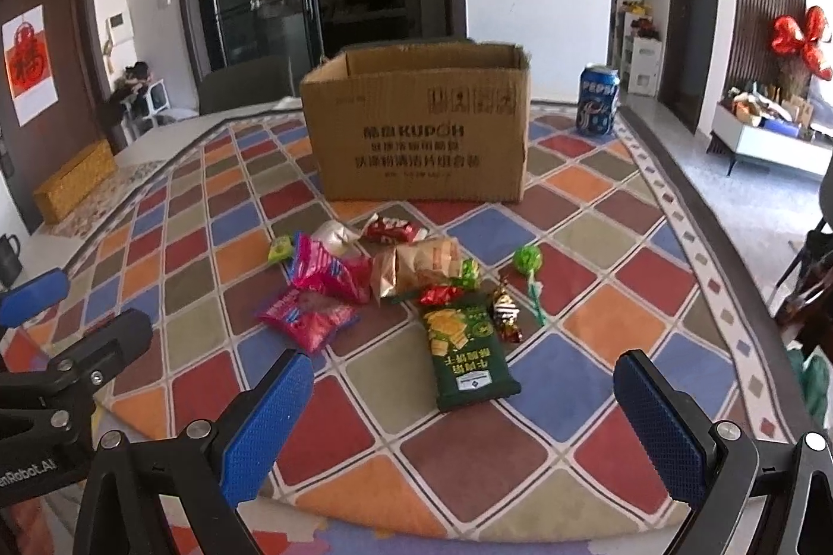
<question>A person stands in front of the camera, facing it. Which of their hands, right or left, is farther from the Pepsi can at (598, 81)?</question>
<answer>right</answer>
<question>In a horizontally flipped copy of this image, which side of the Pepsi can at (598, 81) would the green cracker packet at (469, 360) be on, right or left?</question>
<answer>right</answer>
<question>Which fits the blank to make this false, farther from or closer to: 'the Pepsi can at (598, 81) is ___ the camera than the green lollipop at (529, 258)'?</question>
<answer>closer to</answer>
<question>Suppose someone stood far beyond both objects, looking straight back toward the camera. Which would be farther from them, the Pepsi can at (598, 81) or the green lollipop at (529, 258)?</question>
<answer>the green lollipop</answer>
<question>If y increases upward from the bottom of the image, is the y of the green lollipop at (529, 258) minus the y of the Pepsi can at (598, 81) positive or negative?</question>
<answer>negative</answer>
